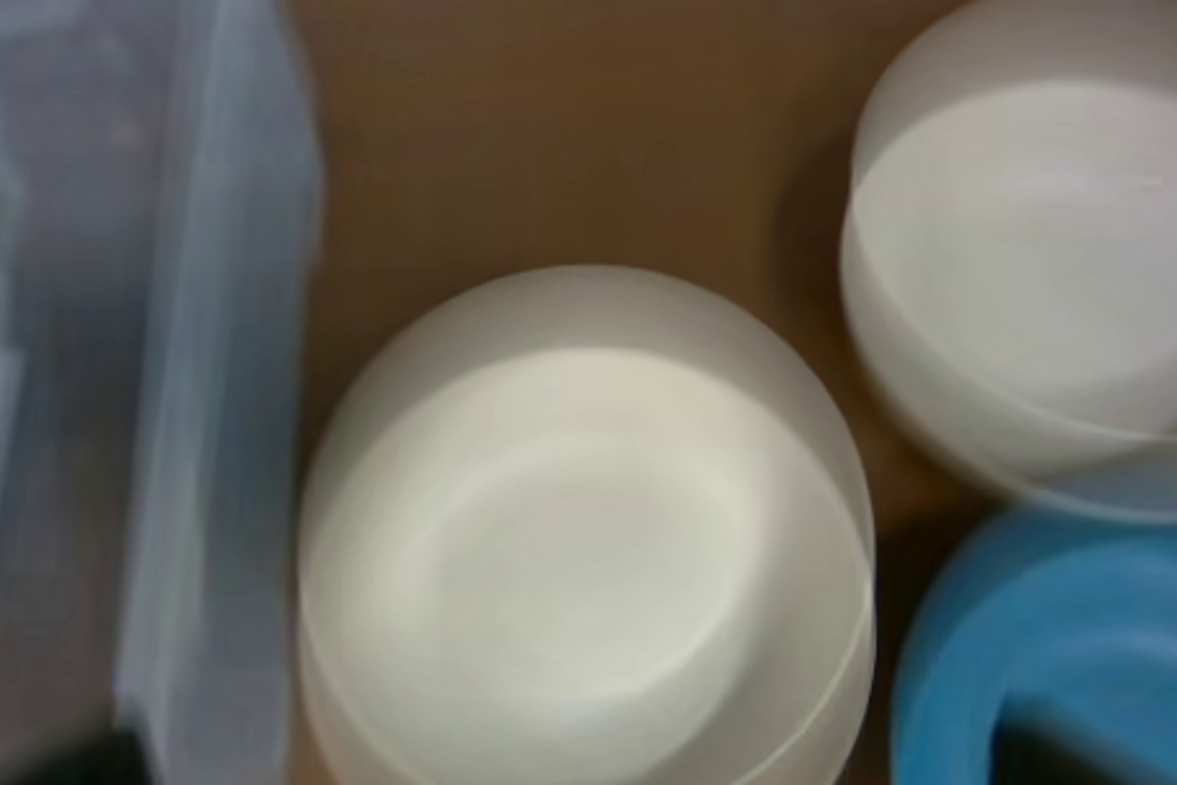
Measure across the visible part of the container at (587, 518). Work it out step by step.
True span ≈ 22.1 cm
Edges: (301, 591), (870, 591)
Apparent span = 870 − 301 = 569 px
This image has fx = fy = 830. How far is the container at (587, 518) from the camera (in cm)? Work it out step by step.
Distance from the camera = focal length × true span ÷ apparent span = 830 × 22.1 ÷ 569 = 32.2 cm
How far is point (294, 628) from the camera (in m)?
0.340
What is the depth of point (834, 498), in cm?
33.3
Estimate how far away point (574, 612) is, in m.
0.332
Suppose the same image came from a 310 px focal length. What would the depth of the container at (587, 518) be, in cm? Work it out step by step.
Distance from the camera = focal length × true span ÷ apparent span = 310 × 22.1 ÷ 569 = 12.0 cm
